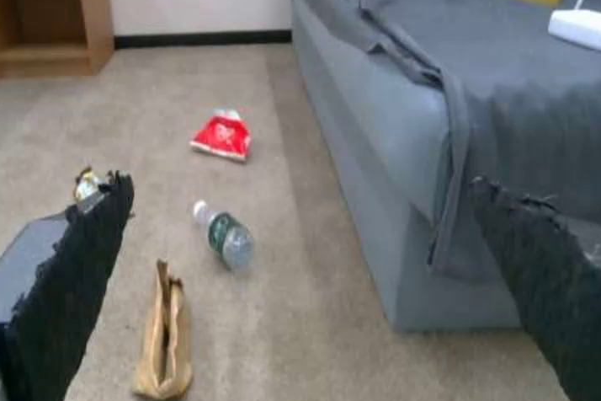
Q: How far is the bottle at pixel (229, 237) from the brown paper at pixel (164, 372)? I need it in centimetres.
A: 22.1 centimetres
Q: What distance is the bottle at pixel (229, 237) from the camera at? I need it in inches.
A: 28.3 inches
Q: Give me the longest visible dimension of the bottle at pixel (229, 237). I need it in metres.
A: 0.155 metres
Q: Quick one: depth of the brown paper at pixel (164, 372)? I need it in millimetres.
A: 548 millimetres
